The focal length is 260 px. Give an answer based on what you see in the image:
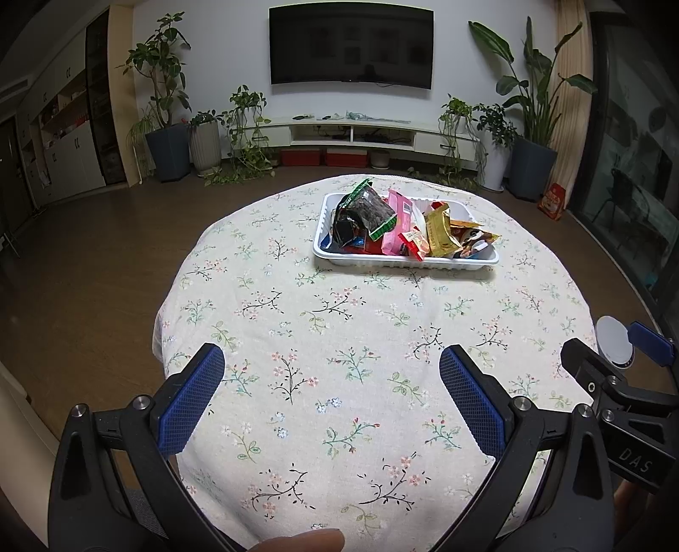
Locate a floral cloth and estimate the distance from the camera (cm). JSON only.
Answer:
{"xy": [339, 360], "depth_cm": 25.3}

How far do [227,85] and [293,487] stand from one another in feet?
8.15

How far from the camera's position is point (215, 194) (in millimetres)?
1688

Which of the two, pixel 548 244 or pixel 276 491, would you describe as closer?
pixel 276 491

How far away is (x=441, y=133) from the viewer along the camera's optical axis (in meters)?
1.66

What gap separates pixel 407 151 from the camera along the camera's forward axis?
1.90 metres

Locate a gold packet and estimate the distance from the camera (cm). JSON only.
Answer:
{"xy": [440, 231], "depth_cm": 34.3}

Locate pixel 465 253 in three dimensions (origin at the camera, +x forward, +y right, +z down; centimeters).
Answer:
(33.7, 19.0, -2.7)

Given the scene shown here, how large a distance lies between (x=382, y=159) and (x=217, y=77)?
1610 mm

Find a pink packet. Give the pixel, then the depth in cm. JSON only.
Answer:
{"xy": [399, 220], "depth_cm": 36.8}

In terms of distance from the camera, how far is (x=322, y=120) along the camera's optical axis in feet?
5.80

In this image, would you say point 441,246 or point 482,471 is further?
point 441,246

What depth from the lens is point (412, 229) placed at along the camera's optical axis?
0.36m

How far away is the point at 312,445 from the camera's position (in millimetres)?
186

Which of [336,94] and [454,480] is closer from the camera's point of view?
[454,480]

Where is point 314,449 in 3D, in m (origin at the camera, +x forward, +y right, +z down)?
(0.184, -0.014, 0.148)

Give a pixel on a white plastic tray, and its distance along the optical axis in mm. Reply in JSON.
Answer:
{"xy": [365, 259], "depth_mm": 339}

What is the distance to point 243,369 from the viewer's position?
24.3 centimetres

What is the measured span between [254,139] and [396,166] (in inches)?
45.87

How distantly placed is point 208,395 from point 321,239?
0.31m

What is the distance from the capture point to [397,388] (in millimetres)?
227
